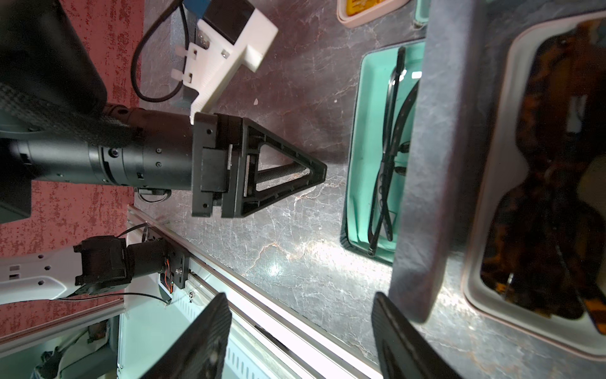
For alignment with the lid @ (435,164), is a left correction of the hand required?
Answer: No.
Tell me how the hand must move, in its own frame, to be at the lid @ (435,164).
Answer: 5.9cm to the right, 5.4cm up, 2.5cm forward.
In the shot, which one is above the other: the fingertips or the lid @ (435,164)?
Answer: The lid @ (435,164).
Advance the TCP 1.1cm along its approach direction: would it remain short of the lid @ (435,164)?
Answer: Yes.
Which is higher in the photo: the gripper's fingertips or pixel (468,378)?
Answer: The gripper's fingertips.
